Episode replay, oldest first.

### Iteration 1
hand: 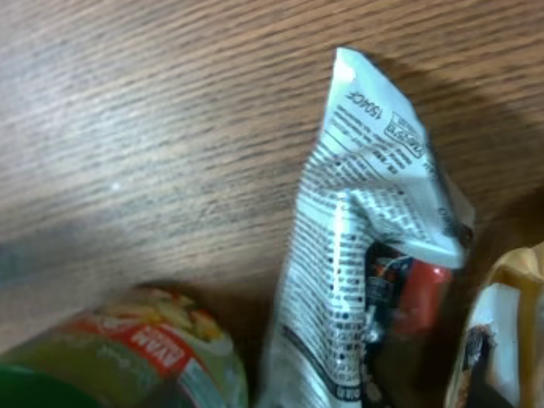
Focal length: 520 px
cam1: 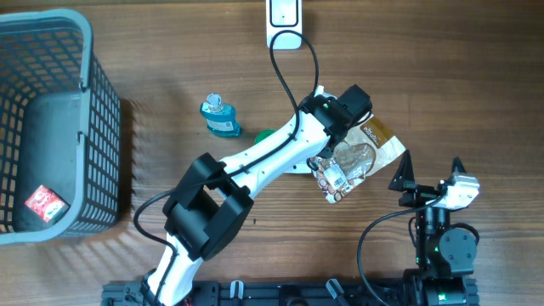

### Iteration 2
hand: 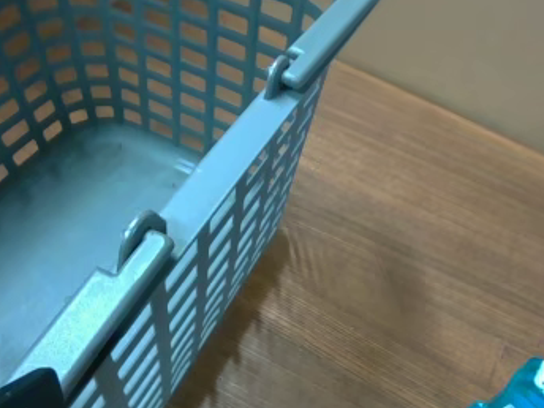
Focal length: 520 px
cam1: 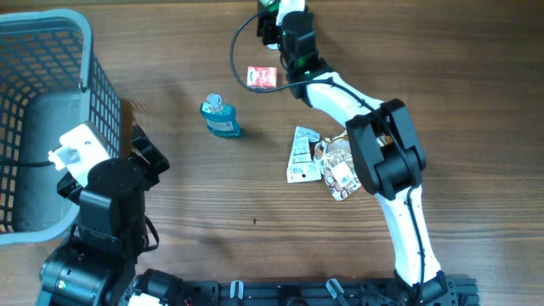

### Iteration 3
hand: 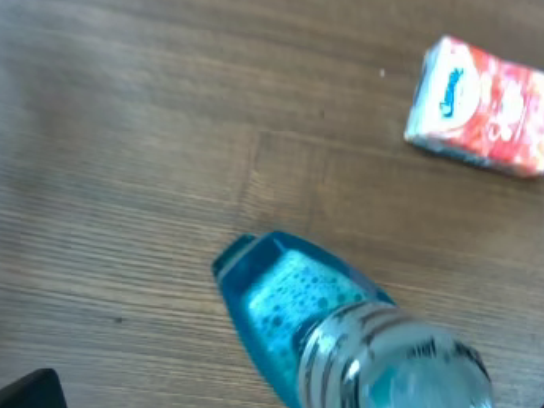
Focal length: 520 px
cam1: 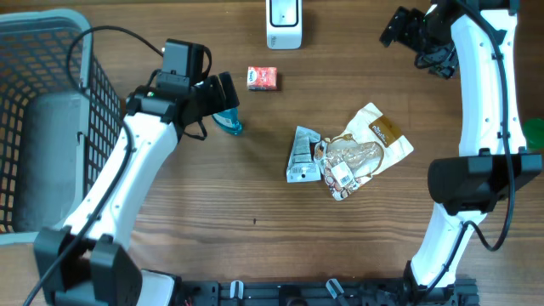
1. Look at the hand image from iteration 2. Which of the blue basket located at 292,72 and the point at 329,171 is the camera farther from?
I think the point at 329,171.
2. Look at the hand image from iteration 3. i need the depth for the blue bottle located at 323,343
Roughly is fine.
110 mm from the camera.
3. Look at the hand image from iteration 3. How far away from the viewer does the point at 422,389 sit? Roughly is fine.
Its depth is about 88 mm.
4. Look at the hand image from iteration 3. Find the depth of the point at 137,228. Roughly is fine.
I'd say 254 mm.
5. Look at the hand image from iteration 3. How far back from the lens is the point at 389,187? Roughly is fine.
273 mm.
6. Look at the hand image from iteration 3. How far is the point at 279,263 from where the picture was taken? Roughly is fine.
Around 130 mm.
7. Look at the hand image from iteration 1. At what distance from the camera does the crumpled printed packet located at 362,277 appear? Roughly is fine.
It's 117 mm away.
